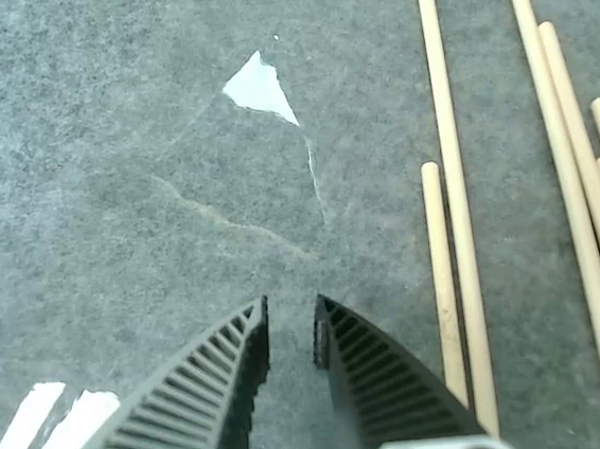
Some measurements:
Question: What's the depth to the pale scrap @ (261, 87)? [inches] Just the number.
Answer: 6.8

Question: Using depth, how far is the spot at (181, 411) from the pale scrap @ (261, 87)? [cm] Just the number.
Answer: 12.0

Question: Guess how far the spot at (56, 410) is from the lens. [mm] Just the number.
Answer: 144

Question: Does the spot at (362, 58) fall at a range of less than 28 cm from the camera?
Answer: Yes

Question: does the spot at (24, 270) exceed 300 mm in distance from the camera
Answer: No

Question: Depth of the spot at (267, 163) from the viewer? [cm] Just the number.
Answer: 16.5

